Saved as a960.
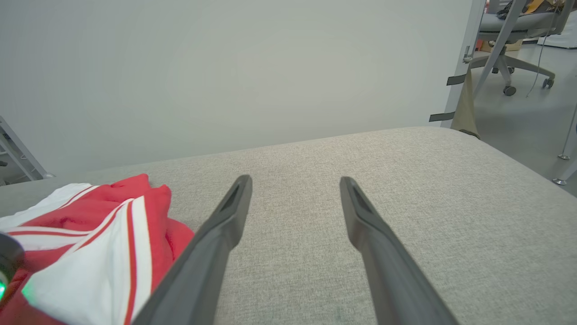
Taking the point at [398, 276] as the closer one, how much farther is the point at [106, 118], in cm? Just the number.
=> 45.9
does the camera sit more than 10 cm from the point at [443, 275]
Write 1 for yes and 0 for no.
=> 1
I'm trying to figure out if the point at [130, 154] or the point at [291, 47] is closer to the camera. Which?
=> point at [291, 47]
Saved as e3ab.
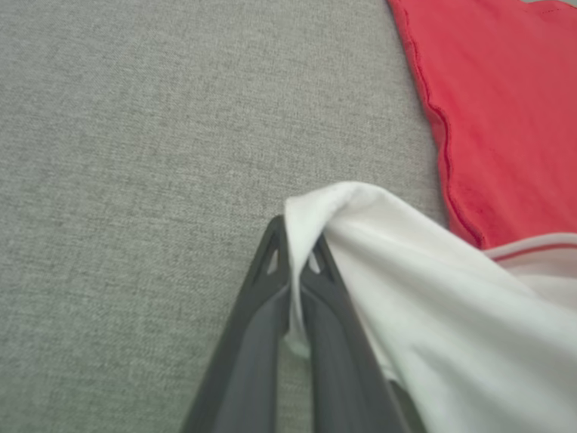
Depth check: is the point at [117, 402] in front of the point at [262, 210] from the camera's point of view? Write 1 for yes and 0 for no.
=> 1
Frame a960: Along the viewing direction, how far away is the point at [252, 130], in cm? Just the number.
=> 56.5
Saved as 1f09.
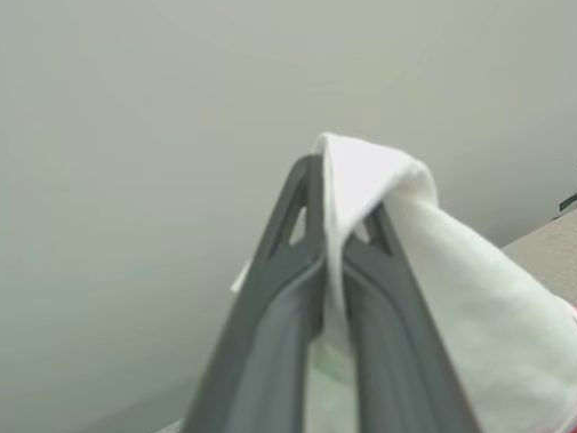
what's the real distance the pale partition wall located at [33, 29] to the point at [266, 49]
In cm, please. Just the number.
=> 21.6
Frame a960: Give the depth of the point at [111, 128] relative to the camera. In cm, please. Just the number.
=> 53.5
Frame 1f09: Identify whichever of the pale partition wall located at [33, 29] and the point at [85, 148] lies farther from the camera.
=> point at [85, 148]
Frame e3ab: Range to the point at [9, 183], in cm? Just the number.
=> 11.8
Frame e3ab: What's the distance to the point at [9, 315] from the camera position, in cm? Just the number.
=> 10.0
